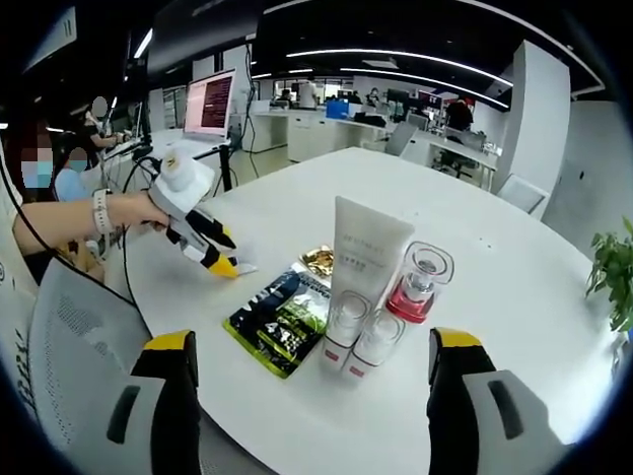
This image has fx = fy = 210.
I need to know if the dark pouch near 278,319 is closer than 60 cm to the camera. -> yes
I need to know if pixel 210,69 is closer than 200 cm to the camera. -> no
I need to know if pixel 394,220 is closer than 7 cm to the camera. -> no
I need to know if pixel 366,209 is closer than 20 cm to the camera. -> yes
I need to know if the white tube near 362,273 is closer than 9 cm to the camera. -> no
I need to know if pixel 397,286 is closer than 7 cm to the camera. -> no
